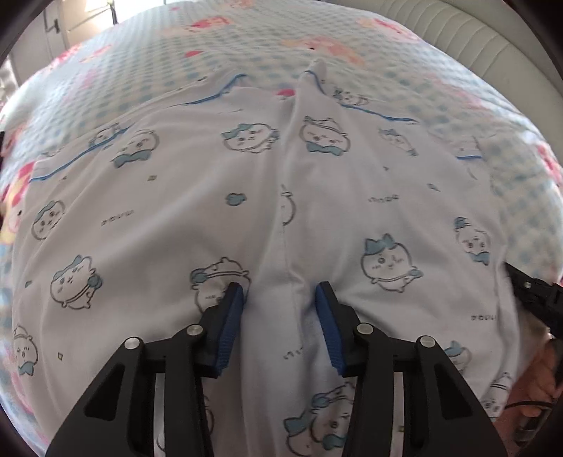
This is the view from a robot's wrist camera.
(1) dist pixel [151, 348] to the white garment at [211, 197]?
(A) 21.5 cm
(B) 8.1 cm
(C) 5.0 cm
(D) 13.2 cm
Solution: B
(2) dist pixel [314, 371] to the bed sheet at [422, 77]?
(A) 16.5 cm
(B) 29.1 cm
(C) 51.4 cm
(D) 90.5 cm
Solution: C
(3) dist pixel [205, 238] to pixel [163, 305]?
(A) 11.3 cm
(B) 6.6 cm
(C) 3.9 cm
Solution: C
(4) dist pixel [137, 325] to pixel [349, 284]?
(A) 20.0 cm
(B) 10.5 cm
(C) 38.1 cm
(D) 72.5 cm
Solution: B
